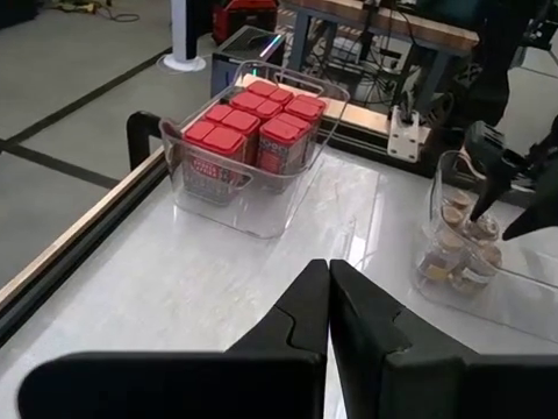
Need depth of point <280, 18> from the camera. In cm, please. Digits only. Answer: 330.1
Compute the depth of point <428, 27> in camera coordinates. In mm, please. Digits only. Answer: 1385
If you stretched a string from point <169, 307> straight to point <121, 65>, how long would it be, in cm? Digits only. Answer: 269.0
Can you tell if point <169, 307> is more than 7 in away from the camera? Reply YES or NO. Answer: YES.
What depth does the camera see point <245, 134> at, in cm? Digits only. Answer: 47.1
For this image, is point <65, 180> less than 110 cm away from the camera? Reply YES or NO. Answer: NO.
